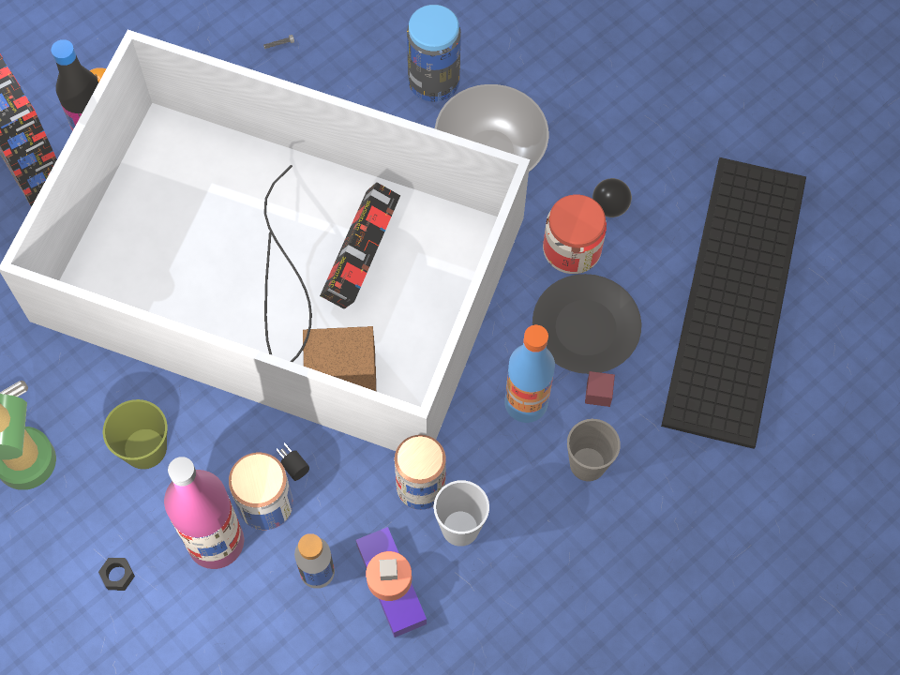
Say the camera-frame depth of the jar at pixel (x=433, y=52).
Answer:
220 centimeters
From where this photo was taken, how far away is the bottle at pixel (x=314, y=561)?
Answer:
192 centimeters
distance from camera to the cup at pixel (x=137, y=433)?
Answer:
210 centimeters
